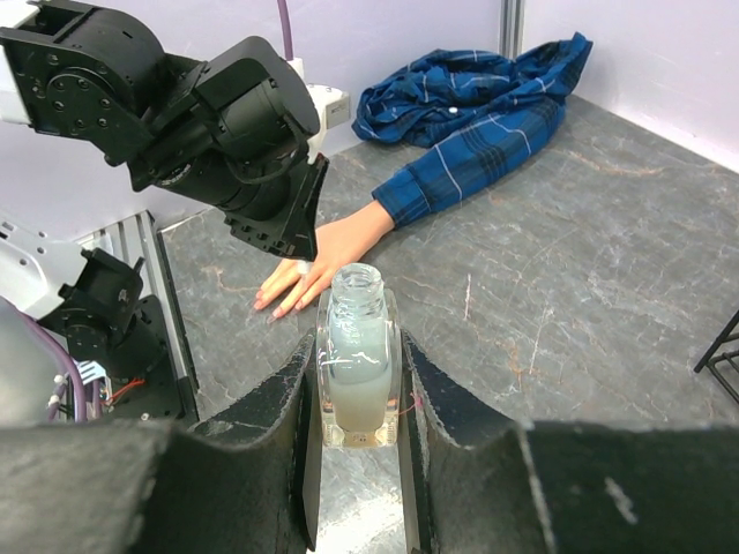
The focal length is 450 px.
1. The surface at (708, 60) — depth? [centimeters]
56.7 cm, roughly.
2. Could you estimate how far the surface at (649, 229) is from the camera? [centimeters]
Roughly 53.1 cm from the viewpoint.
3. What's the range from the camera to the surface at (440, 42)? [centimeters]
Close to 79.6 cm.
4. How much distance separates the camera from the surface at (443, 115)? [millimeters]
Roughly 696 mm.
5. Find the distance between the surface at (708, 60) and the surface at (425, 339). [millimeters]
That's roughly 510 mm.
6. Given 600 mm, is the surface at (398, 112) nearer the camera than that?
No
